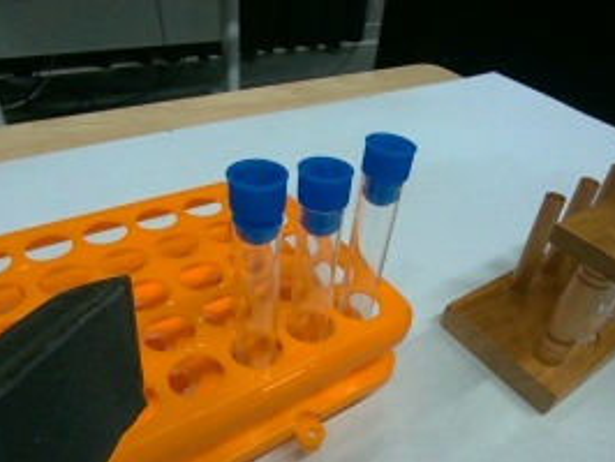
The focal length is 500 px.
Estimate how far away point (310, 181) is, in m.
0.14
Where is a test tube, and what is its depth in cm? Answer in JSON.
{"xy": [257, 176], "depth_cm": 13.6}
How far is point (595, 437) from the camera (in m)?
0.22
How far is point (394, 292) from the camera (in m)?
0.21
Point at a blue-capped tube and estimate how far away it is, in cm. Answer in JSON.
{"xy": [324, 174], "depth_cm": 14.3}
